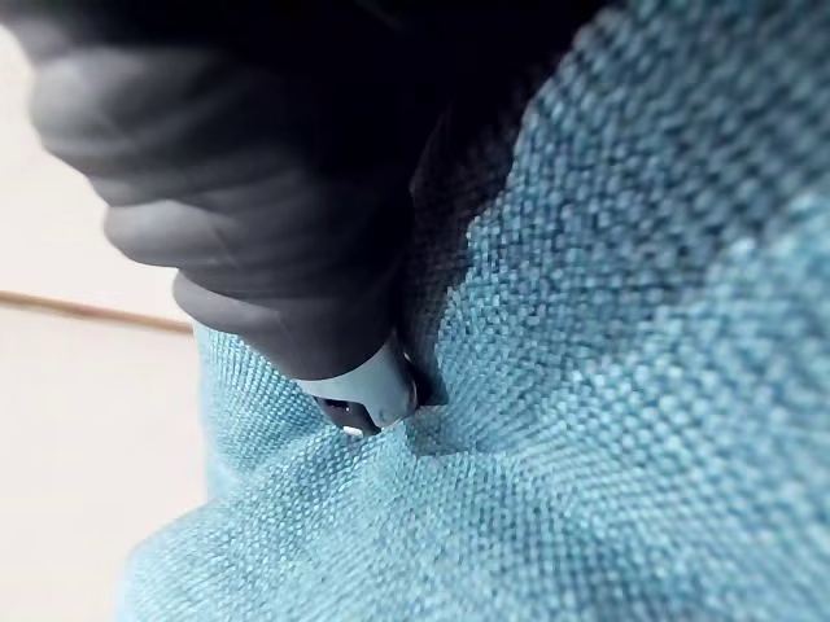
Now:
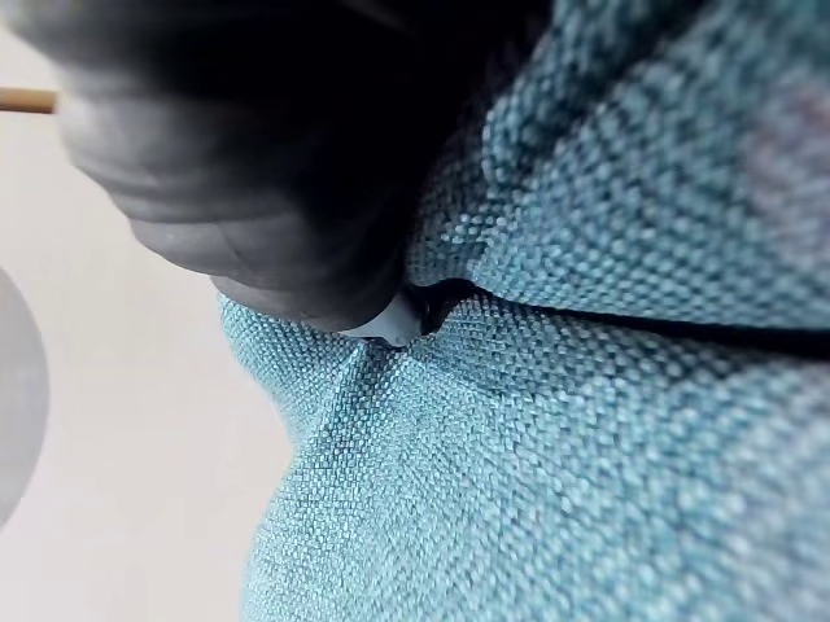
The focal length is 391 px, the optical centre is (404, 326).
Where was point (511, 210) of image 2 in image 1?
moved
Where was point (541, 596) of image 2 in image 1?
out of view
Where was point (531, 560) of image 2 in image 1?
out of view
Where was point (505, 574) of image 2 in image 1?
out of view
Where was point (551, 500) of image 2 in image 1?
out of view
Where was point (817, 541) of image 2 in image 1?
out of view
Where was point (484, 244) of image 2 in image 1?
moved
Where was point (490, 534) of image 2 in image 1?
out of view
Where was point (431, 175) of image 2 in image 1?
moved
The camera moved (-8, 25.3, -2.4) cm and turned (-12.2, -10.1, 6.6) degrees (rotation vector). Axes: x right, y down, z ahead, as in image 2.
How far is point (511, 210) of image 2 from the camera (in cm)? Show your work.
In image 1: it moved, so can't triangulate
Depth ≈ 6.3 cm
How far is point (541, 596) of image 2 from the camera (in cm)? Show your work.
In image 1: out of view, so can't triangulate
Depth ≈ 6.7 cm
